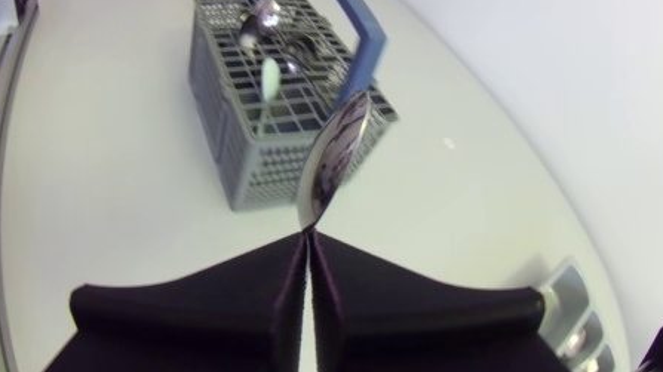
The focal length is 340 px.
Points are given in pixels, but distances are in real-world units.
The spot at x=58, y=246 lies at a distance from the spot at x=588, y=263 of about 79.9 cm.
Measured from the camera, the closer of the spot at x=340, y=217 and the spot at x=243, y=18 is the spot at x=243, y=18.
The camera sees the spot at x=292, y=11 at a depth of 35.1 cm.
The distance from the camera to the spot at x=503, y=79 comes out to 66.9 cm.
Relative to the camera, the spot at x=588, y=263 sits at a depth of 50.3 cm.
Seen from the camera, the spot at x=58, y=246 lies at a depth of 23.3 cm.
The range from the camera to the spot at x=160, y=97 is 36.7 cm.
